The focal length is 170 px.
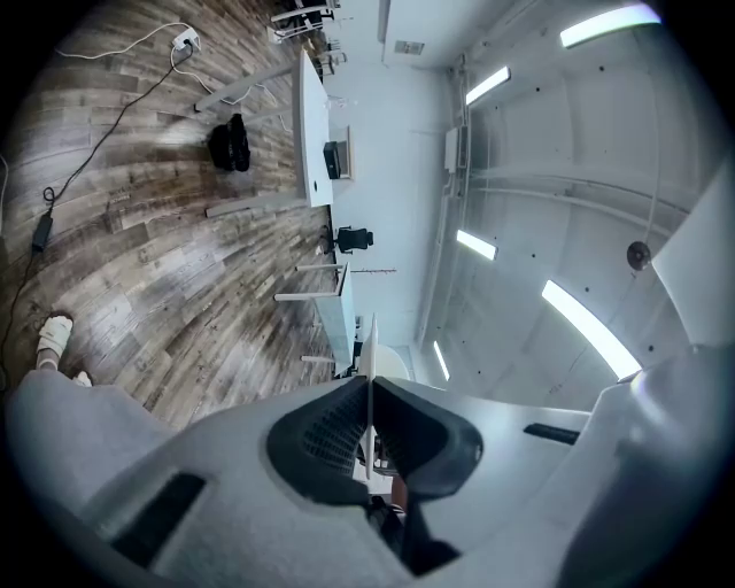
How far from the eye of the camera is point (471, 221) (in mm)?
3851

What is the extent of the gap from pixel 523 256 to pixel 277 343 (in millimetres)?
3973

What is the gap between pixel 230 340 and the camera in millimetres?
1061

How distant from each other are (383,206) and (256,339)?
3.875 metres

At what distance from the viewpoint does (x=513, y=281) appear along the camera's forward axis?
2.713 metres

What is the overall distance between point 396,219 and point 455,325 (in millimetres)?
3739

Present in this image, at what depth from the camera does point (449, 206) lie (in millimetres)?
3590

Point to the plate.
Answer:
(373, 354)

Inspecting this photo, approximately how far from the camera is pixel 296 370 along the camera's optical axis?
2.170m

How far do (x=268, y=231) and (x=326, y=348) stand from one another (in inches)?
113.35

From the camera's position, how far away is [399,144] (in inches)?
126.17

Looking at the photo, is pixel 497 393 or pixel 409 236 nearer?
pixel 497 393

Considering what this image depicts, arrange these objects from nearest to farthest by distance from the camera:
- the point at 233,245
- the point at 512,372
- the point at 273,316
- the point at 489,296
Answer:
the point at 233,245
the point at 273,316
the point at 512,372
the point at 489,296

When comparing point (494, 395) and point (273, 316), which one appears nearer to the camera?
point (273, 316)

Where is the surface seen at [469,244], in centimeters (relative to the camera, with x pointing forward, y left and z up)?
(271.7, -178.2, 86.1)

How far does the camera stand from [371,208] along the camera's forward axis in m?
3.990

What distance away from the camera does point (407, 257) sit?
465.4 cm

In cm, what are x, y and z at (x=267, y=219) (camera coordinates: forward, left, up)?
(154.8, 101.2, 74.7)
